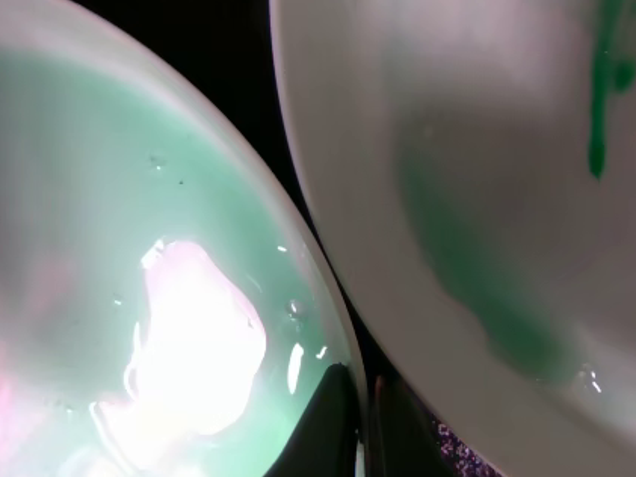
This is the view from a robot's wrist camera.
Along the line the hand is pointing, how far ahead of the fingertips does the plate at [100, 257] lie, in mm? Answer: 21
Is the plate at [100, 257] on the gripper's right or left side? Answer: left
